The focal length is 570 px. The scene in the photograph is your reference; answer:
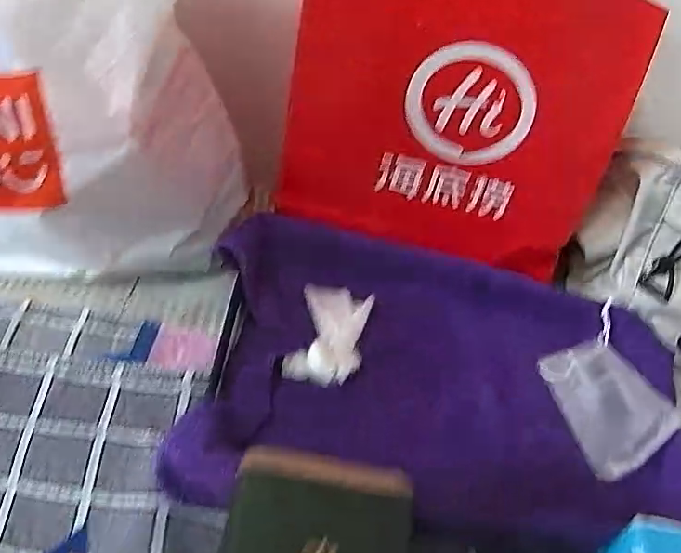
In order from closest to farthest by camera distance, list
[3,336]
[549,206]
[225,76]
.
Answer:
1. [3,336]
2. [549,206]
3. [225,76]

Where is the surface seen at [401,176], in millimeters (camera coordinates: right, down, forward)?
(43, -71, 395)

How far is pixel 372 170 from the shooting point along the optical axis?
0.394 metres

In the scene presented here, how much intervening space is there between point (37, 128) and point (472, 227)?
297mm

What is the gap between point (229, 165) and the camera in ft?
1.259

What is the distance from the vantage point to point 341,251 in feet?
1.359

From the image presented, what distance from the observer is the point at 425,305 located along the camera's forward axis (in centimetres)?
42.2

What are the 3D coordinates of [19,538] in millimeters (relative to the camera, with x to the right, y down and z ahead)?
(-160, 124, 228)

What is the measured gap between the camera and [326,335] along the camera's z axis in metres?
0.359

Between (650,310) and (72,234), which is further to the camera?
(650,310)

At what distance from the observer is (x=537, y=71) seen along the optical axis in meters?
0.340

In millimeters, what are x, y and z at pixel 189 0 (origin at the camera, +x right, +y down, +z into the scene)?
(-107, -225, 406)

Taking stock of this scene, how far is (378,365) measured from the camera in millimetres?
368

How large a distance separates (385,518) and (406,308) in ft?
0.683

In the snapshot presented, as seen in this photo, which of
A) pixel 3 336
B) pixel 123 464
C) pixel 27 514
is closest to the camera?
pixel 27 514

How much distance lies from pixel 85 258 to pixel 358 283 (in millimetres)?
190

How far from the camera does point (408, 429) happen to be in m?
0.334

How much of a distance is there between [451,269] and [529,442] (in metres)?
0.139

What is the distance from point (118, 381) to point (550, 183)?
321 millimetres

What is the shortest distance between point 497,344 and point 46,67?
34.5 cm

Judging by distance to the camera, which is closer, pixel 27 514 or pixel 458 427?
pixel 27 514

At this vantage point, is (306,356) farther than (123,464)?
Yes

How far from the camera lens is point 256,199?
17.29 inches
